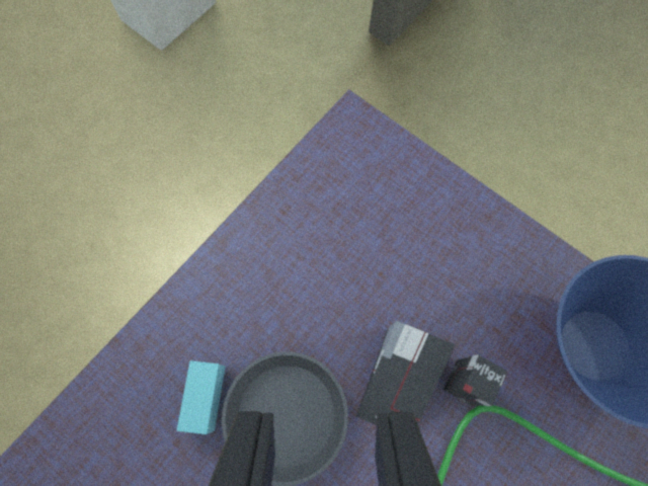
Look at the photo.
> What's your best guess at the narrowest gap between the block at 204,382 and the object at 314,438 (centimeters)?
1 cm.
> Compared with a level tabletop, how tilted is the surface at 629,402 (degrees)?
63°.
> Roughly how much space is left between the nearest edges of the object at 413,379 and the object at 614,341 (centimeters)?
8 cm.
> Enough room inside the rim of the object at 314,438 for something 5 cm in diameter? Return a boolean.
True
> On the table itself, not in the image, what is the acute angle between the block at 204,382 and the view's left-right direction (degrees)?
84°.
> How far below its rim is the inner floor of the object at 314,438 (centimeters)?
2 cm.
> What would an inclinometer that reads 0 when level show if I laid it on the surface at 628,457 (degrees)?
0°.
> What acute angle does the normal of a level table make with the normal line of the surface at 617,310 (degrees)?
62°.
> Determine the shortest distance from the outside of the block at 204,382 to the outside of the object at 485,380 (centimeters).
21 cm.
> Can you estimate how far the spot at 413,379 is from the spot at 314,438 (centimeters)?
11 cm.
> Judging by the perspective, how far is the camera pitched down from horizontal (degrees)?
72°.
